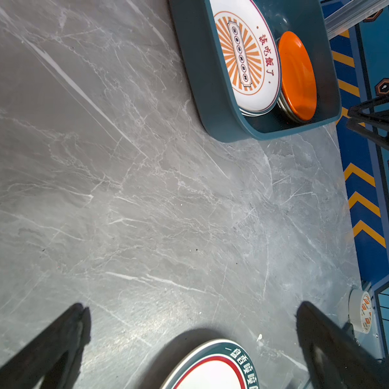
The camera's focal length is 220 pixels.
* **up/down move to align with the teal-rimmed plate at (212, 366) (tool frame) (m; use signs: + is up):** -0.198
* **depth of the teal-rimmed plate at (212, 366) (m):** 0.254
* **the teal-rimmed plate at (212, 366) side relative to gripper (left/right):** right
